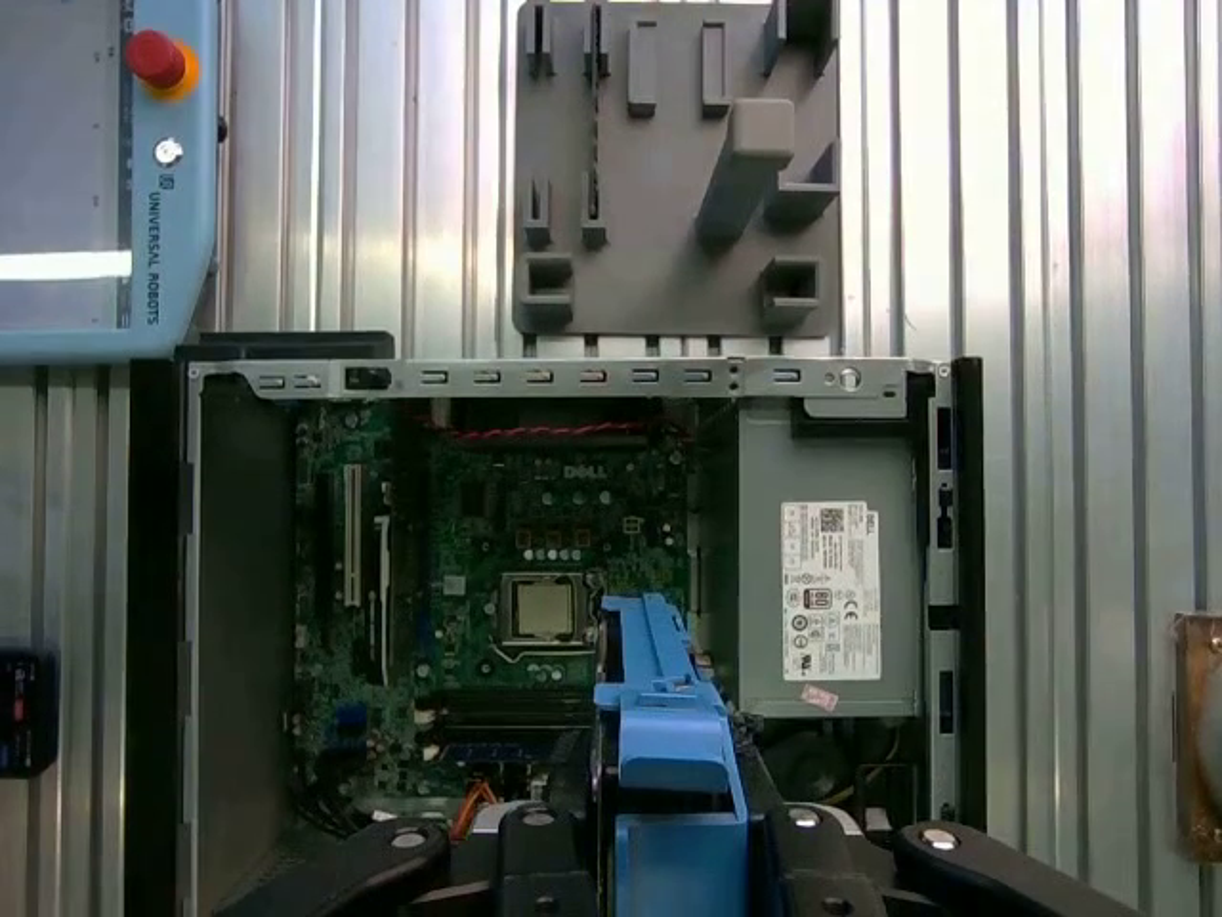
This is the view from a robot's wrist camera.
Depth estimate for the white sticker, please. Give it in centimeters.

33.0 centimeters

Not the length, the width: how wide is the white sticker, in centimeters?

4.3 centimeters

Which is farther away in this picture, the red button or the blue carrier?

the red button

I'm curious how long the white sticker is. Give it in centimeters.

7.7 centimeters

